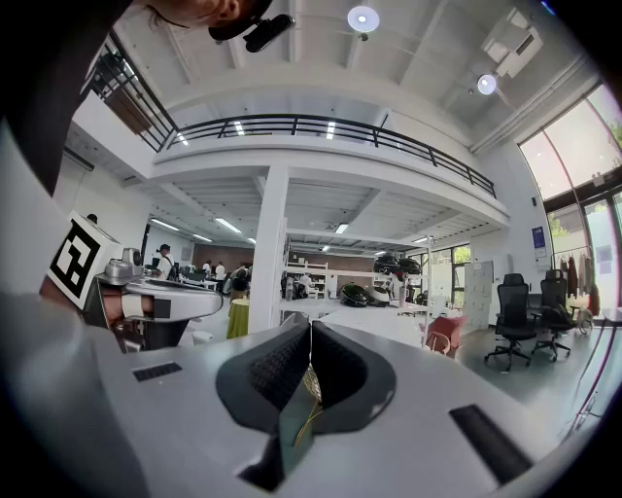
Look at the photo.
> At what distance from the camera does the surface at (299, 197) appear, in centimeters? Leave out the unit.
280.1
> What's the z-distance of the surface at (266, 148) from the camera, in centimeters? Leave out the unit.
165.0
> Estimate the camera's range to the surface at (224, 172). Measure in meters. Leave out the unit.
1.725
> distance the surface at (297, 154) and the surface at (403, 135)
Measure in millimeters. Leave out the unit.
2154
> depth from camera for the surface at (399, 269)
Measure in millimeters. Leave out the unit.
1600
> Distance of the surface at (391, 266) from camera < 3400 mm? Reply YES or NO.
YES.
